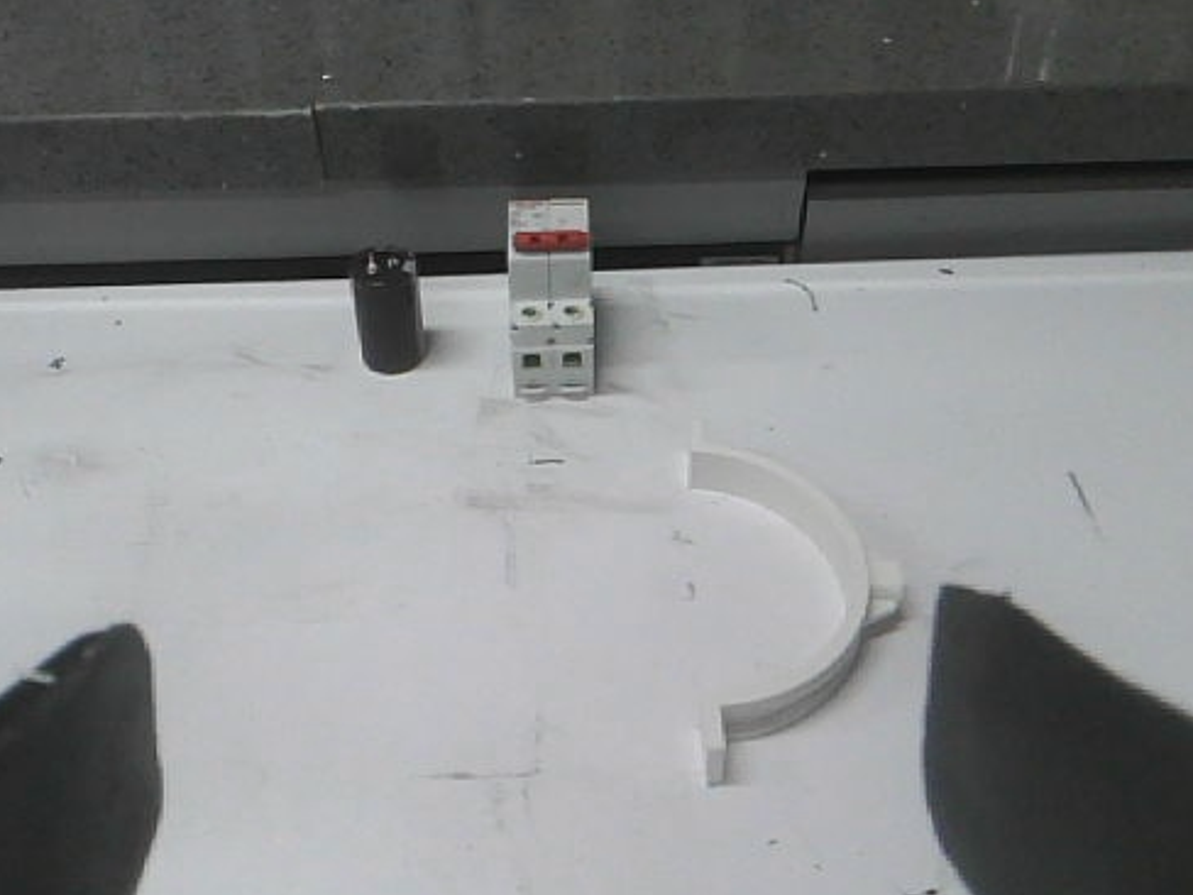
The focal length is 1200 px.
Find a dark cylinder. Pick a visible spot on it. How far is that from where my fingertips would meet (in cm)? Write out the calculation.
Where the fingertips would meet: at (558, 710), depth ≈ 11.7 cm
Dark cylinder: at (385, 297), depth ≈ 51.5 cm
Ahead = object depth - fingertip depth = 51.5 - 11.7 = 39.8 cm
Right of the fingertips ≈ -6.4 cm
Down from the fingertips ≈ -6.8 cm
Total distance = √(ahead² + right² + down²) = √(39.8² + (-6.4)² + (-6.8)²) = 40.9 cm
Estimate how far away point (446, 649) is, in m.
0.427
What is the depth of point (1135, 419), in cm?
50.3
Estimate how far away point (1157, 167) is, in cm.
56.8
